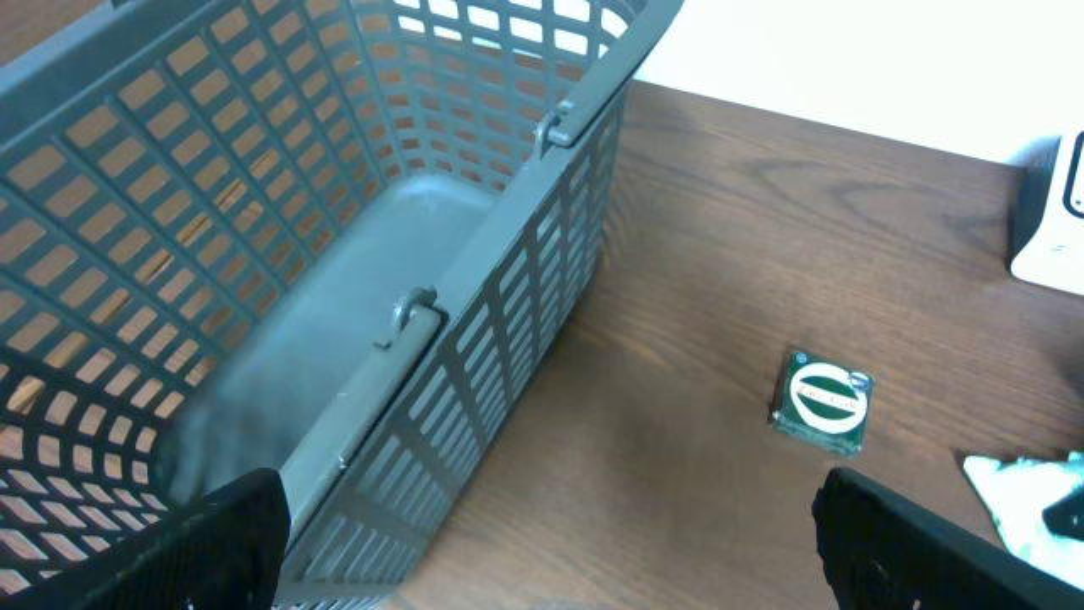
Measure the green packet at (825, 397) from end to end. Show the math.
Real size: about 6.3 cm
Opposite edges: (810, 441), (837, 365)
Size in the image = sqrt((837 - 810)^2 + (441 - 365)^2) = 81 px
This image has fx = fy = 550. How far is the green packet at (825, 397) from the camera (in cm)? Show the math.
Distance = focal length * real size / size in the image = 550 * 6.3 / 81 = 42.8 cm
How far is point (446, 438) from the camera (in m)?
0.291
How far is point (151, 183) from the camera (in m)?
0.339
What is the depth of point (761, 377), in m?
0.457
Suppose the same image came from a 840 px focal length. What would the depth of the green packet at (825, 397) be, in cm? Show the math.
Distance = focal length * real size / size in the image = 840 * 6.3 / 81 = 65.3 cm
